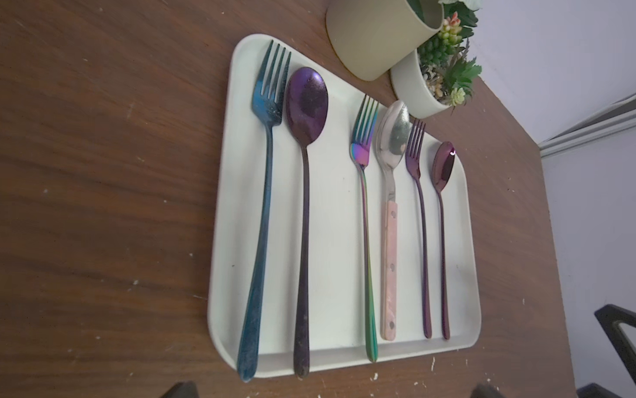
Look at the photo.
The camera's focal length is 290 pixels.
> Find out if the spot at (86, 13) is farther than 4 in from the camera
yes
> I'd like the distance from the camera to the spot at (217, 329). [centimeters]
17.6 cm
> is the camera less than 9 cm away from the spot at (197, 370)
no
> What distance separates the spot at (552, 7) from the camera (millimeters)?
457 mm
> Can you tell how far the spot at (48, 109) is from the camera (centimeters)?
16.4 cm
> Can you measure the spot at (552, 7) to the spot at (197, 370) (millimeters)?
641 mm
